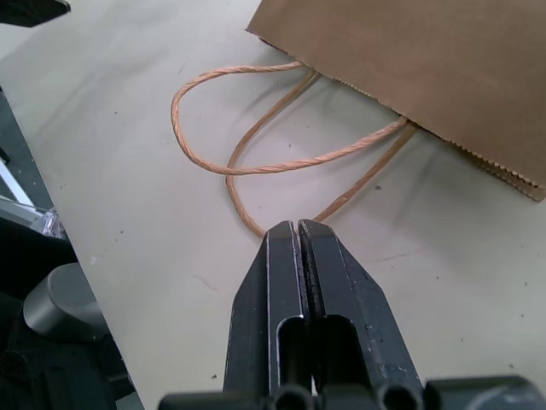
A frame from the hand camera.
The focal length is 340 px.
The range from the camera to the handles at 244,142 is 18.8 centimeters.
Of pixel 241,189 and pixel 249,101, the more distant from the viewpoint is pixel 249,101.
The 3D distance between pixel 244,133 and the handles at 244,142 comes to 0.6 centimeters.
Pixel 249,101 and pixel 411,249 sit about 12.5 centimeters from each other.
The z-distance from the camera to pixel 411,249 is 13.1 centimeters.
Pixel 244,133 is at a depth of 19.1 centimeters.
